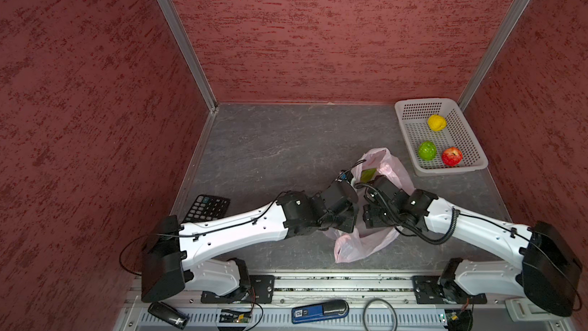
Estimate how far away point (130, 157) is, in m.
0.744
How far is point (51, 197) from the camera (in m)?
0.532
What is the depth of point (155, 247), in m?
0.457
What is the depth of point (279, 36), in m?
0.998
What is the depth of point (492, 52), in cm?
103.5
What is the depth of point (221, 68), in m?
1.122
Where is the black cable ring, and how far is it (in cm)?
(377, 299), 73.3 cm
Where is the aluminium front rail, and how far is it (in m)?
(380, 290), 0.765 m
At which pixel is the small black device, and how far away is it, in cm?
(172, 316), 68.5 cm
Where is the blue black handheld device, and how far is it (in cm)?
(338, 307), 67.7 cm
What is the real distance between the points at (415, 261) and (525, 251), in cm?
43.2
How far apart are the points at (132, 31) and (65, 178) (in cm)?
44.0
